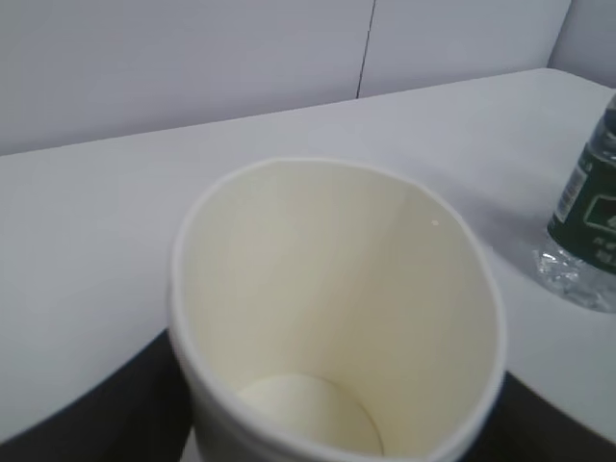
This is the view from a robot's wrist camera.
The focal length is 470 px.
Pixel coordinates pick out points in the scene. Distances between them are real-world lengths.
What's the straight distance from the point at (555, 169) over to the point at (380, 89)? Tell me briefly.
Close to 201 mm.
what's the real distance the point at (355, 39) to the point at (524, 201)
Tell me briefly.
Around 225 mm, point to point.
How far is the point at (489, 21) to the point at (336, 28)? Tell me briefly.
Roughly 248 mm in a straight line.
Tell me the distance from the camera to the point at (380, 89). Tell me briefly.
Roughly 524 mm from the viewpoint.
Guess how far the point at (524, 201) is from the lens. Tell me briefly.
Its depth is about 359 mm.
